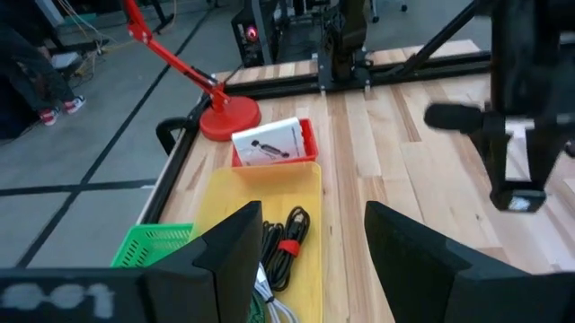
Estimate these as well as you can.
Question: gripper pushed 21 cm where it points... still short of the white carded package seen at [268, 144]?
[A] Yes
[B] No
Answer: A

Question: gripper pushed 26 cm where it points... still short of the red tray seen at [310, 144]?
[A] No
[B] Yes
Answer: B

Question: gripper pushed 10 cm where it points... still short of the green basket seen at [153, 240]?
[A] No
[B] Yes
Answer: B

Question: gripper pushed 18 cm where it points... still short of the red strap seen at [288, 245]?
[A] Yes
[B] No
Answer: A

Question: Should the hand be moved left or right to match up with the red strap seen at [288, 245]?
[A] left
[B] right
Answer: A

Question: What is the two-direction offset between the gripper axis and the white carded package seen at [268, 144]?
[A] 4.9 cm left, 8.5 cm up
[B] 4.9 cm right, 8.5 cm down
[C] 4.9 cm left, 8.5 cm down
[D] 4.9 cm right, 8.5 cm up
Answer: C

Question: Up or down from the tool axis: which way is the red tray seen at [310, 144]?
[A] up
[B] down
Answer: B

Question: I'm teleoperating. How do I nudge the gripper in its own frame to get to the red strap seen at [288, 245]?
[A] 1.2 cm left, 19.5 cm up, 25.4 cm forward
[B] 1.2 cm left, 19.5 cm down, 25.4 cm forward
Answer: B

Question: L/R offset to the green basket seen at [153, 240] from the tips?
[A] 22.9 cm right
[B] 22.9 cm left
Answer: B

